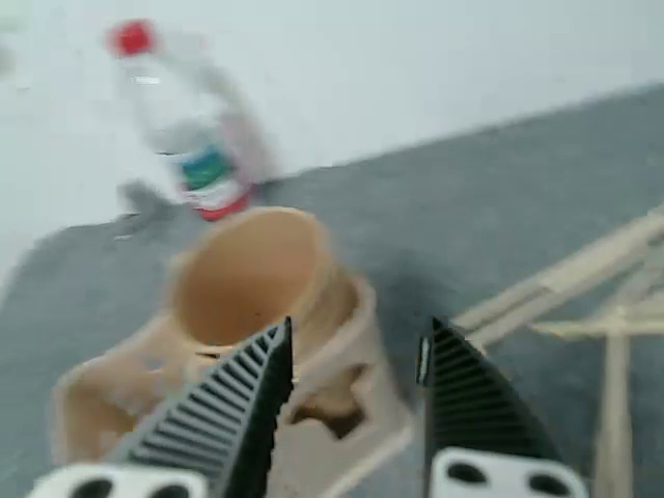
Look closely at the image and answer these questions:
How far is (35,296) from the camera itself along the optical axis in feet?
1.78

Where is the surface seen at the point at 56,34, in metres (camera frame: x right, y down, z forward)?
(-0.259, -0.203, 0.443)

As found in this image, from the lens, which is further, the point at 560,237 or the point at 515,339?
the point at 560,237

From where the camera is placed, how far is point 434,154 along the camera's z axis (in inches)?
19.57

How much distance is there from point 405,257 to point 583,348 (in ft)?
0.51

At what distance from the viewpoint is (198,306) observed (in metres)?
0.23

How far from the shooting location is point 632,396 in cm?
29.2

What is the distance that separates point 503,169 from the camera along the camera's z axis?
1.485ft

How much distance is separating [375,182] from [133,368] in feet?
1.05

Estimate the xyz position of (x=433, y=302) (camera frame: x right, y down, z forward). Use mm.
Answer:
(83, 43, 380)

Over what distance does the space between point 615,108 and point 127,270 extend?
53.7 centimetres

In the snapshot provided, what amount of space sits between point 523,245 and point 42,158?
0.52 meters

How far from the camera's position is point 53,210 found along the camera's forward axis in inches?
23.28

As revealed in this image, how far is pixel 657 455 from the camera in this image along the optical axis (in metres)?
0.27

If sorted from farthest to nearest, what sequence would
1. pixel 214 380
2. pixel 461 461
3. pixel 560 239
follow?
pixel 560 239
pixel 214 380
pixel 461 461

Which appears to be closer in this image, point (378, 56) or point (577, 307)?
point (577, 307)

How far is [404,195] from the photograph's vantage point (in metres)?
0.47

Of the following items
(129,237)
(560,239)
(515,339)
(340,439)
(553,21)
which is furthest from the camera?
(129,237)

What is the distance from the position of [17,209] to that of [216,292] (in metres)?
0.49

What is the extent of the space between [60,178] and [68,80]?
0.13 metres

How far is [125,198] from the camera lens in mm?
578

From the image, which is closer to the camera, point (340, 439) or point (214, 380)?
point (214, 380)

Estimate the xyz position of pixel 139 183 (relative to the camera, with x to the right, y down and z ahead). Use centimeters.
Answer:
(-22.8, -8.0, 56.0)
